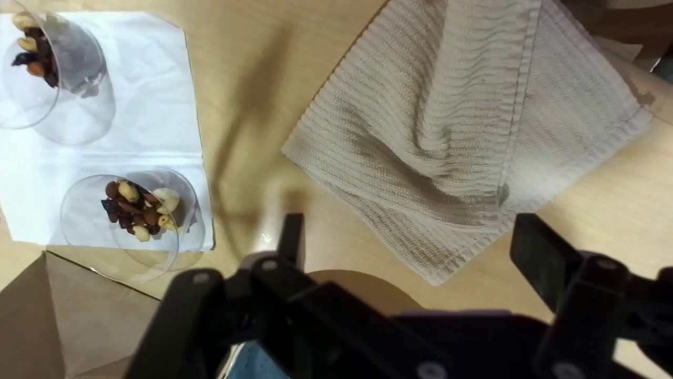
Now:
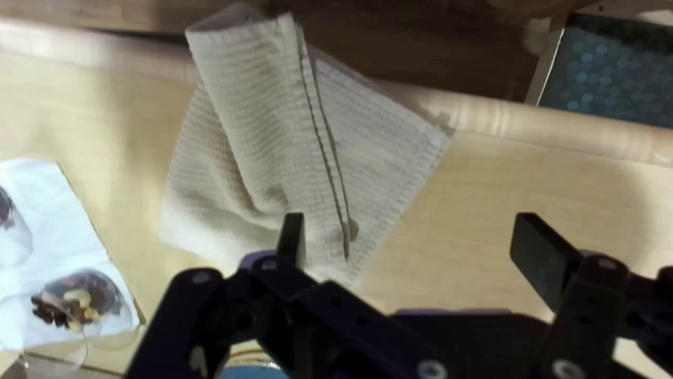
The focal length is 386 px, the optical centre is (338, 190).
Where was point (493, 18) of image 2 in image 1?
hidden
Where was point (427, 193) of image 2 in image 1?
[593, 177]
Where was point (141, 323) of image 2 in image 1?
[212, 247]
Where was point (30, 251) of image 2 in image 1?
[105, 131]
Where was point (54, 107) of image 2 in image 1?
out of view
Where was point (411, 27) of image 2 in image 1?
hidden
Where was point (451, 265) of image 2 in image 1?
hidden
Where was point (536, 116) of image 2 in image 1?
out of view
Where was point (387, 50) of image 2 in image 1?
hidden
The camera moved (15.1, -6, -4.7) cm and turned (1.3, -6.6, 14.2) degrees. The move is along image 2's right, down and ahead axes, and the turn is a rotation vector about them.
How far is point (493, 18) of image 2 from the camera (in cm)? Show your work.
Match in image 1: hidden, so can't triangulate
Estimated depth ≈ 98.3 cm
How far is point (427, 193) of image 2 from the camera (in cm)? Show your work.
Match in image 1: (593, 177)
Lens distortion: small
Without the rotation = (593, 177) rotated by (-1.3, 6.6, -14.2) degrees = (650, 112)
Shift in x = 650 - 427 = 223 px
Pixels from centre = 650 - 338 = 312 px
Depth = (focal length · move right - pixels from centre · move ahead) / shift = (386 · 15.1 - 312 · (-4.7)) / 223 = (5828.6 - (-1466.4)) / 223 = 7295 / 223 = 32.7 cm
